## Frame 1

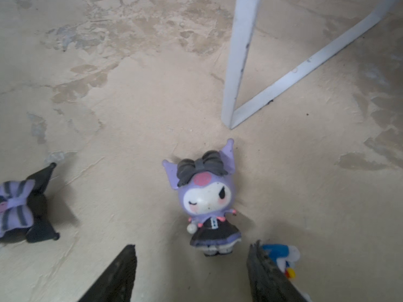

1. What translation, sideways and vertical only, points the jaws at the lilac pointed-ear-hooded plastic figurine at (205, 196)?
That's 0.9 cm to the right and 1.8 cm up.
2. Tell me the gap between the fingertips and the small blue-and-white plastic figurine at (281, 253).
I estimate 5.8 cm.
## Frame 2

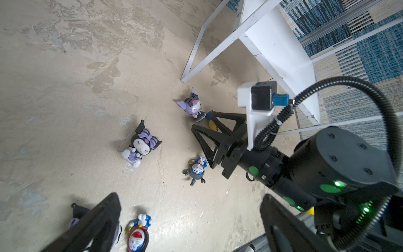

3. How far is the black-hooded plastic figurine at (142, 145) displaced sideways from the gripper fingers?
7.6 cm to the left.
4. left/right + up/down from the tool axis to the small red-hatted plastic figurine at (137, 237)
The move is 7.5 cm to the left and 13.2 cm down.
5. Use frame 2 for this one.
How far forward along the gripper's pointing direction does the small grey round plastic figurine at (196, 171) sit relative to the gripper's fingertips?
13.9 cm more.
